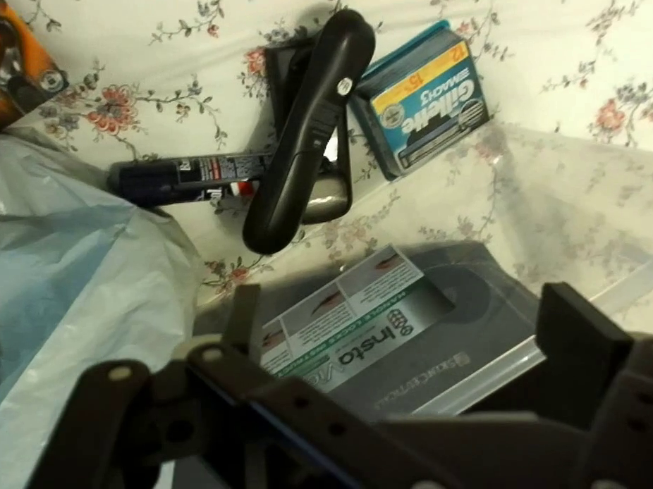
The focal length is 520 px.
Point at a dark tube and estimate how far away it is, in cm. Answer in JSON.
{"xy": [168, 181], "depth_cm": 40.2}
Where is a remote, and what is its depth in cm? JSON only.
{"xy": [309, 134], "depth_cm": 39.0}
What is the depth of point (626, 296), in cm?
24.6
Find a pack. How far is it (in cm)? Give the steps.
Location: (425, 104)
Edge pixels: (365, 134), (474, 64)
Size in pixels = √((474 − 365)² + (134 − 64)²) = 130 px
Physical size ≈ 10.0 cm
Depth = focal length × physical size / size in pixels = 520 × 10.0 / 130 = 40.0 cm
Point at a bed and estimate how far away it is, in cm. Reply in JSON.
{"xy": [154, 72], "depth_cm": 38.3}
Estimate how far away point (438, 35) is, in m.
0.411
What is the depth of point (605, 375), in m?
0.126
